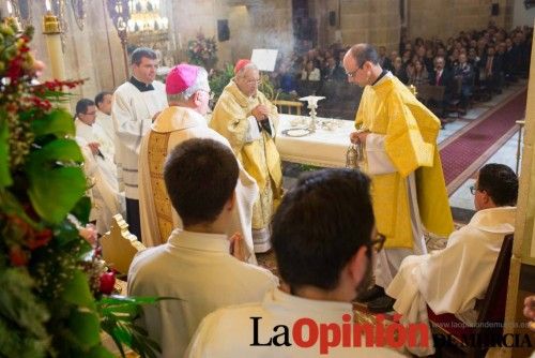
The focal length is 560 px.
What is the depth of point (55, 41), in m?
1.863
